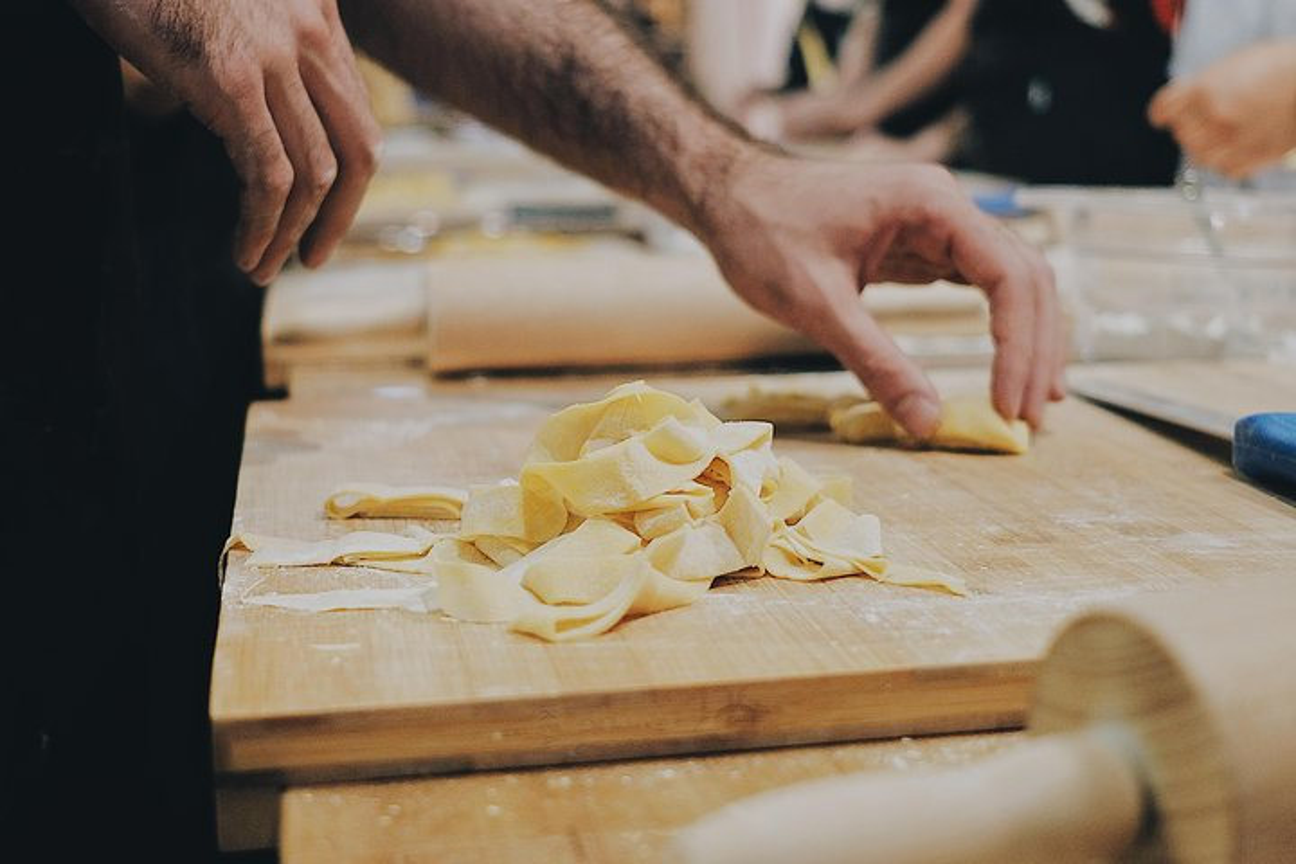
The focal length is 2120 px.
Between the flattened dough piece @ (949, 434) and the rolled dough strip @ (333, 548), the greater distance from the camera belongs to the flattened dough piece.
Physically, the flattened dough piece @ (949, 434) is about 10cm in length.
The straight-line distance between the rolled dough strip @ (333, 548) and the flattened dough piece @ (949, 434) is 32cm.
